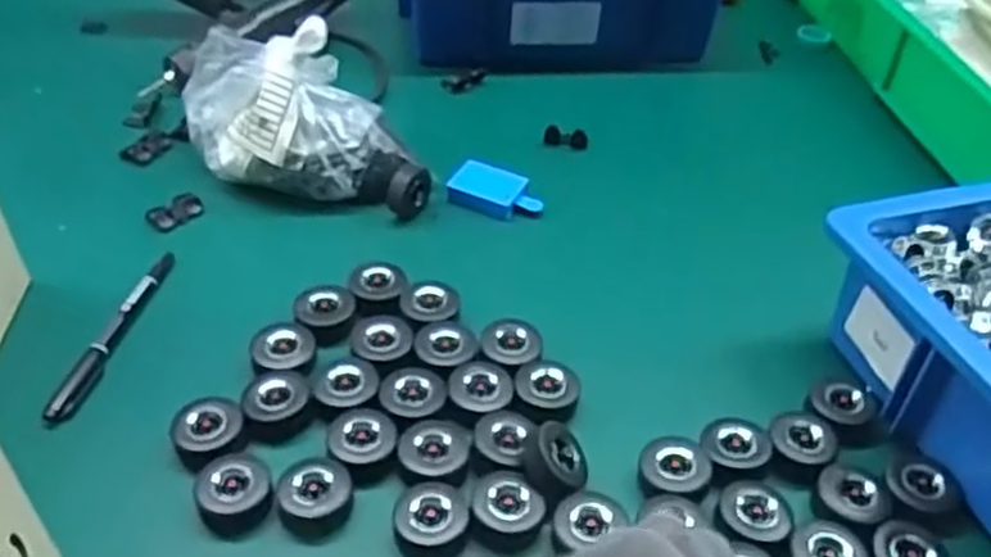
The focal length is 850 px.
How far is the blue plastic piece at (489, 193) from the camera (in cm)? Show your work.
Opposite edges: (450, 176), (543, 210)
Real span across the view ≈ 7.5 cm
Span in the image = √((543 - 450)² + (210 - 176)²) = 99 px
Depth = focal length · real span / span in the image = 850 · 7.5 / 99 = 64.4 cm
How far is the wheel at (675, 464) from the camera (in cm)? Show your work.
Opposite edges: (637, 468), (712, 468)
Real span across the view ≈ 4.1 cm
Span in the image = 712 - 637 = 75 px
Depth = focal length · real span / span in the image = 850 · 4.1 / 75 = 46.5 cm
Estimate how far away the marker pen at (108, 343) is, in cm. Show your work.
Opposite edges: (173, 254), (49, 423)
Real span across the view ≈ 12.9 cm
Span in the image = √((173 - 49)² + (423 - 254)²) = 210 px
Depth = focal length · real span / span in the image = 850 · 12.9 / 210 = 52.2 cm
